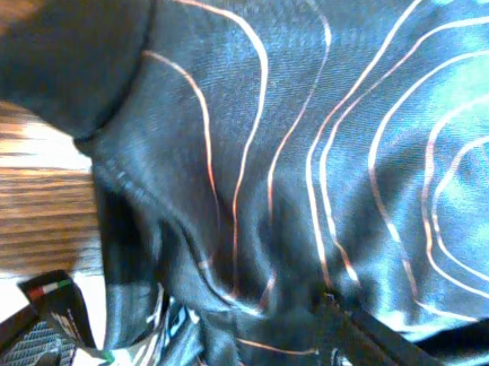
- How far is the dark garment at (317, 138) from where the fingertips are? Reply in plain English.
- Close to 0.052 m.
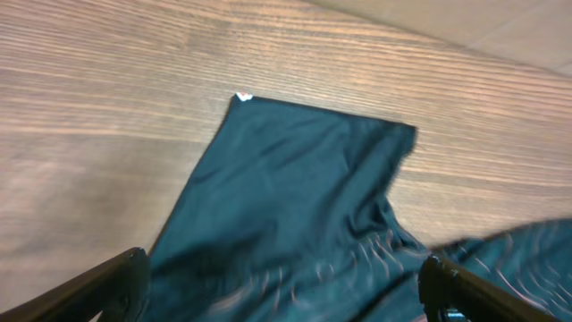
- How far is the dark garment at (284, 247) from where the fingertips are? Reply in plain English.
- Close to 0.162 m.
